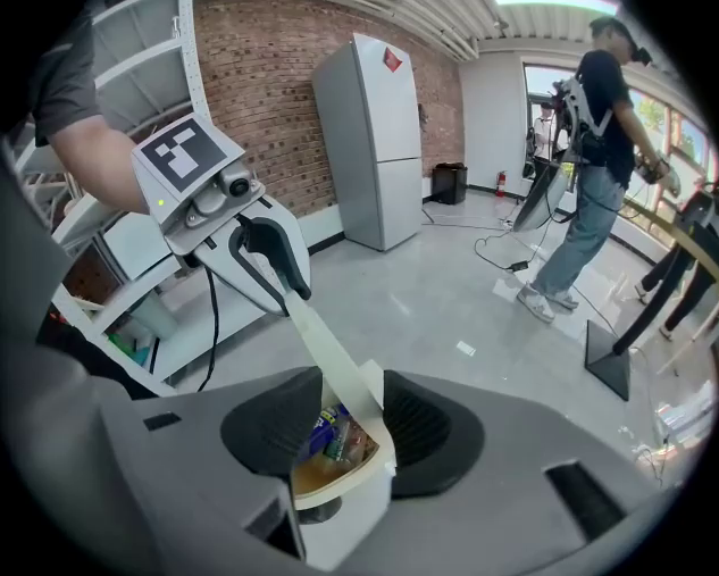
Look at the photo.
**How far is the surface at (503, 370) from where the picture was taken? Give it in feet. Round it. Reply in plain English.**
Maybe 2 feet.

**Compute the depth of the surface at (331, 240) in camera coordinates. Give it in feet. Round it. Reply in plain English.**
I'd estimate 5 feet.

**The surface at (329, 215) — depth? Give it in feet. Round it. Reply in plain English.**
It's roughly 5 feet from the lens.

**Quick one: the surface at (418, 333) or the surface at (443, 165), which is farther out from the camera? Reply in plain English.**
The surface at (443, 165) lies farther out.

